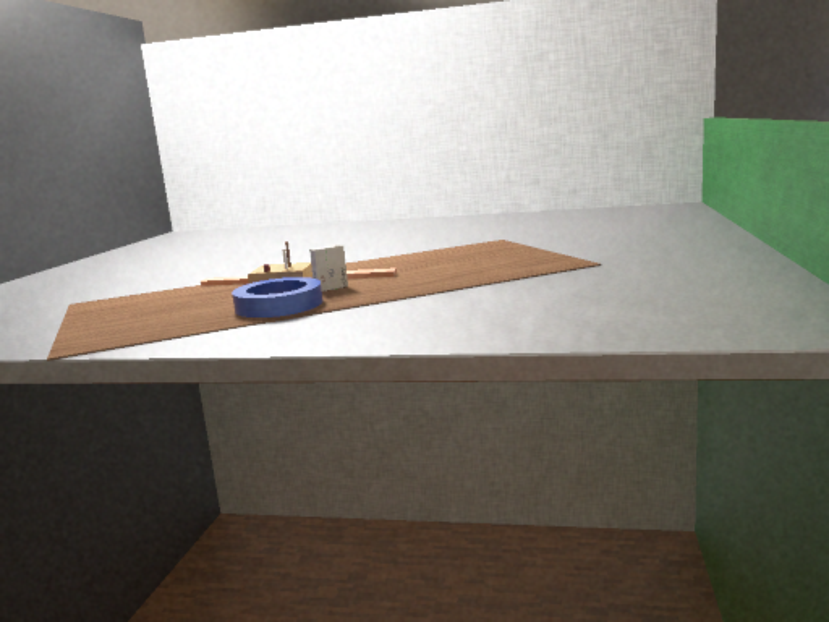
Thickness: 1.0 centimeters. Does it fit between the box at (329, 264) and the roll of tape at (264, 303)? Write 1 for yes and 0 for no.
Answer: 1
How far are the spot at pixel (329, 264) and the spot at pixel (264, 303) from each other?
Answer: 13.9 centimeters.
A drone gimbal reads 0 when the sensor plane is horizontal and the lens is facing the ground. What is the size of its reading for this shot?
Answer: 75 degrees.
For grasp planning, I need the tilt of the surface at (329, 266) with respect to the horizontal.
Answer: 90 degrees.
